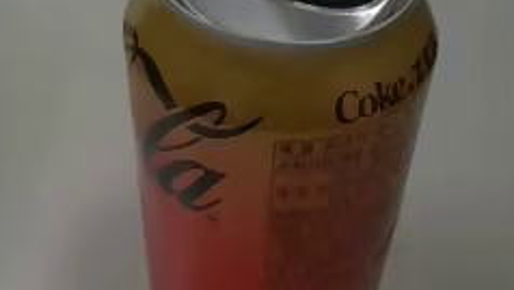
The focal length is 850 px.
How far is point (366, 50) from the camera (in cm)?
15.8
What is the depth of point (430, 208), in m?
0.28
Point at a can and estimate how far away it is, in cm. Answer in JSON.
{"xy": [277, 85], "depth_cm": 15.5}
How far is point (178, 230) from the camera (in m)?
0.19
